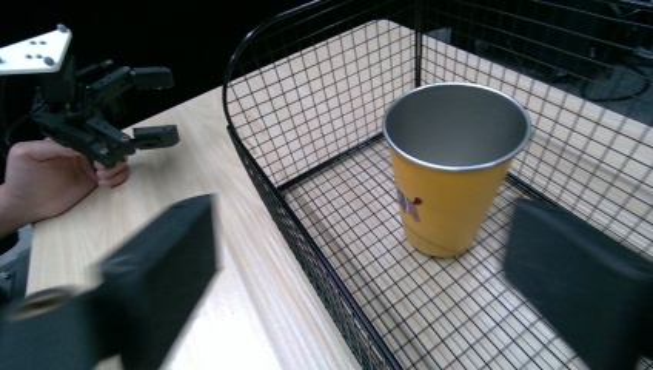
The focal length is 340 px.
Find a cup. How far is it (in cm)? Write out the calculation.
Position in the image: (456, 127)
Endpoints: (402, 225), (480, 84)
Size in pixels = √((480 − 402)² + (225 − 84)²) = 161 px
True size ≈ 11.3 cm
Depth = focal length × true size / size in pixels = 340 × 11.3 / 161 = 23.9 cm
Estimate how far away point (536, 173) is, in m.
0.310
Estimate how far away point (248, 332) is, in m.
0.260
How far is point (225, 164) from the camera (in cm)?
40.5
